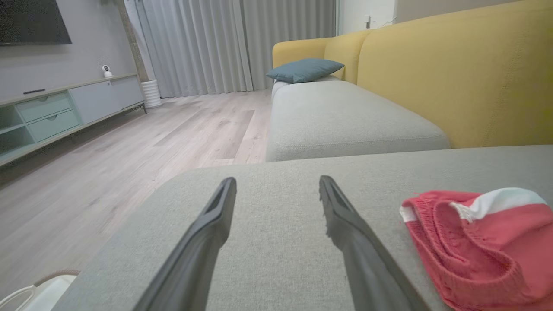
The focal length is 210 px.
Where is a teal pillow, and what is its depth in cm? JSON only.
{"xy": [304, 70], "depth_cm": 161.3}
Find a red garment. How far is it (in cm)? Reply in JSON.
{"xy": [482, 233], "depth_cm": 19.3}
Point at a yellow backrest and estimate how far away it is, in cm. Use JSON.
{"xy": [459, 64], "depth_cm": 61.1}
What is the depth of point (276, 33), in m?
3.282
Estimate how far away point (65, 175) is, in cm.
135.4
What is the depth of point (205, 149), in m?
1.537
